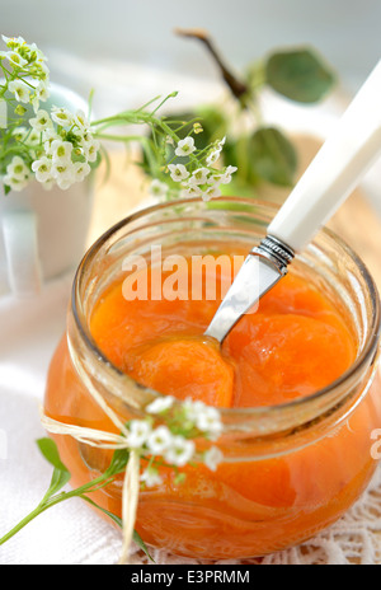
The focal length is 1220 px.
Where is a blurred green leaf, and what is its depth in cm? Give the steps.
Pixel: (299, 75)
Endpoints: (266, 64), (332, 85)
Apparent span = sqrt((332 - 266)^2 + (85 - 64)^2) = 69 px
Actual span ≈ 2.7 cm
Depth = focal length * actual span / apparent span = 1220 * 2.7 / 69 = 47.7 cm
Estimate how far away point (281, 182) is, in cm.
45.8
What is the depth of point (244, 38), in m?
0.604
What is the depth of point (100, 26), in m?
0.598
